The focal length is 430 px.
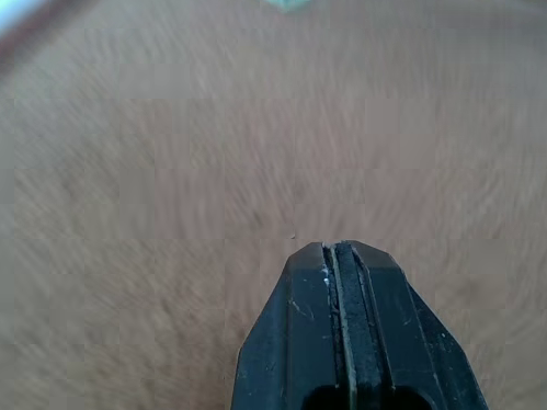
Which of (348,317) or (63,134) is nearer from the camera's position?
(348,317)

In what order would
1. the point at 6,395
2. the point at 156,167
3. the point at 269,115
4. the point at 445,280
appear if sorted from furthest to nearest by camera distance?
the point at 269,115, the point at 156,167, the point at 445,280, the point at 6,395

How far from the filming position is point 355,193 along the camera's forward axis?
16.5 cm

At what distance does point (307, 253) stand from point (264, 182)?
0.081 meters

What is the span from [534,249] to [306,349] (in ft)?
0.431

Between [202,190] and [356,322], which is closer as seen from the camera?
[356,322]

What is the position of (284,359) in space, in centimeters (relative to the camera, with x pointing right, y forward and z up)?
(0.2, 6.2, -2.2)

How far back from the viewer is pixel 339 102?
201mm

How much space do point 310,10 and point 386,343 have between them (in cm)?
23.6

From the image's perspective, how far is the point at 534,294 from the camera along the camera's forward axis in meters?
0.140

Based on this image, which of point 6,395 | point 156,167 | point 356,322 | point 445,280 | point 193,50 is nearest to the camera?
point 356,322

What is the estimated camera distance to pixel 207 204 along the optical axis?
15.3 centimetres

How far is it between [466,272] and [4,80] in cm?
19.9

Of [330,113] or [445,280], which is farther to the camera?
[330,113]

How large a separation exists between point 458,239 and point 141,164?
119 mm

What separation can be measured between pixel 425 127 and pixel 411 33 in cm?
8.6

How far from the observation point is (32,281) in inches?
5.05

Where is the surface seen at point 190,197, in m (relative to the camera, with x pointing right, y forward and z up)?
(-0.029, 0.154, 0.002)

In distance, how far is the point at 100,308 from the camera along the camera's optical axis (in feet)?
0.405

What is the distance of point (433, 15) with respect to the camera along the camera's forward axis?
27.0 cm

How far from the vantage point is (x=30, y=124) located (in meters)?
0.172

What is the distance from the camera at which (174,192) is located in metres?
0.155

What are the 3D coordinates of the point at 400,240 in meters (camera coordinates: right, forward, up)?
(0.045, 0.151, -0.013)
